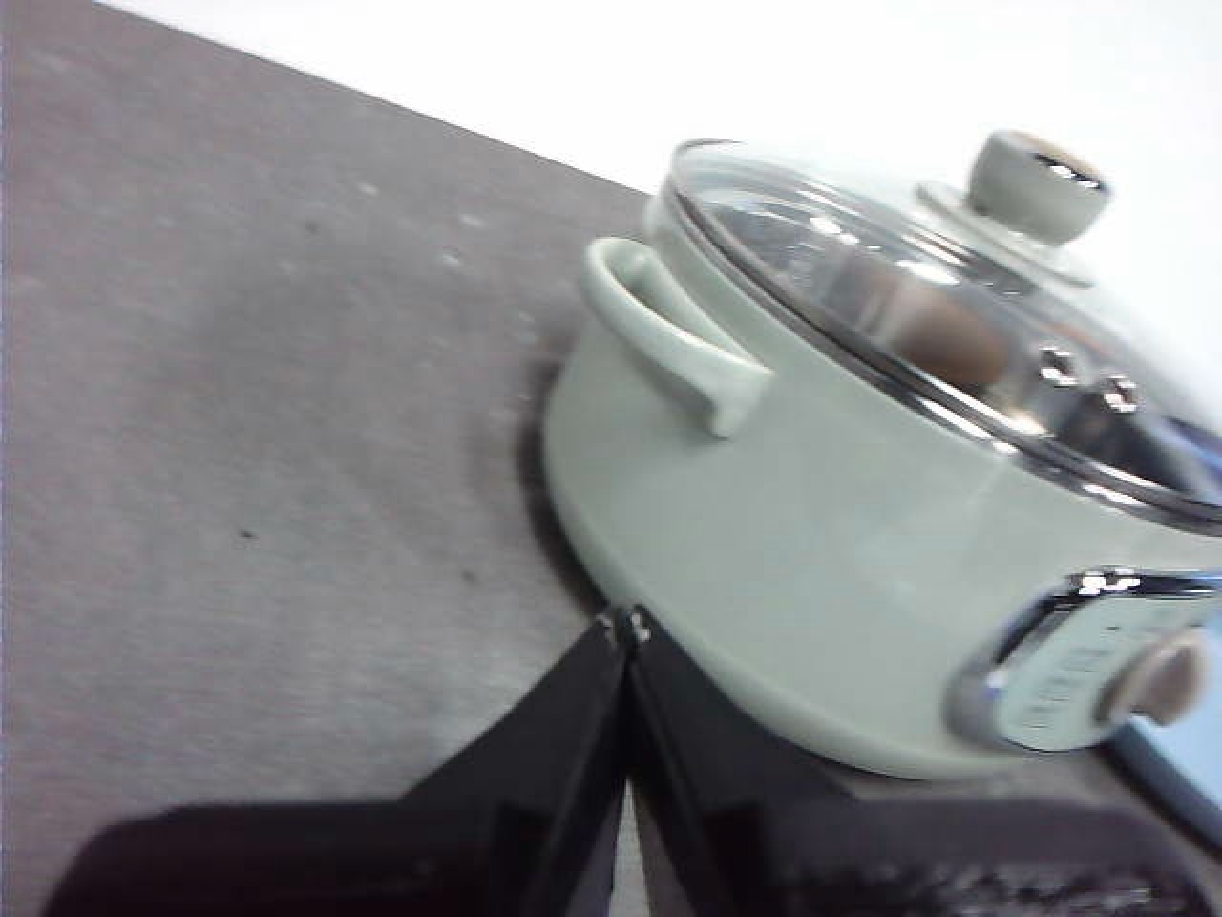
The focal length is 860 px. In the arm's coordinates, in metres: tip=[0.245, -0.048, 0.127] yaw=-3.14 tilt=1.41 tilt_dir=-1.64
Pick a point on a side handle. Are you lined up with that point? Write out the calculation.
Side handle: pixel (638, 323)
Spot straight below the gripper: below the picture
Offset right in the picture ≈ 0.002 m
Offset up in the picture ≈ 0.120 m
Picture right, in the arm's axes = (cos(yaw), sin(yaw)) = (cos(-3.14), sin(-3.14)) = (-1.000, -0.002)
Picture up, in the arm's axes = (-sin(yaw), cos(yaw)) = (0.002, -1.000)
Move = offset right × picture right + offset up × picture up = 0.002 × (-1.000, -0.002) + 0.120 × (0.002, -1.000) = (-0.002, -0.120) m
New position = tip + move = (0.245, -0.048) + (-0.002, -0.120) = (0.243, -0.168) m
Distance to move = √((-0.002)² + (-0.120)²) = 0.120 m
Lined up (within 0.02 m)? 0.120 ≥ 0.02, so no
